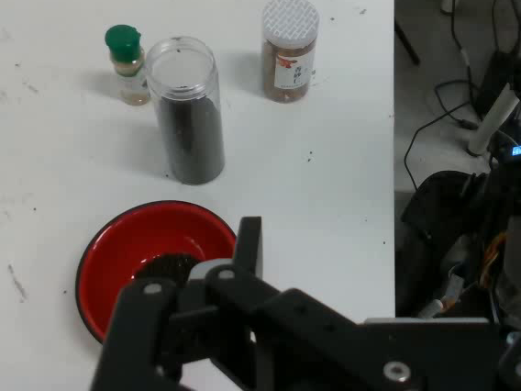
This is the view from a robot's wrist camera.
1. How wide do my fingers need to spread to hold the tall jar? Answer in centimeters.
6.0
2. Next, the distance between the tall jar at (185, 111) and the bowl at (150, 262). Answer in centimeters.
17.2
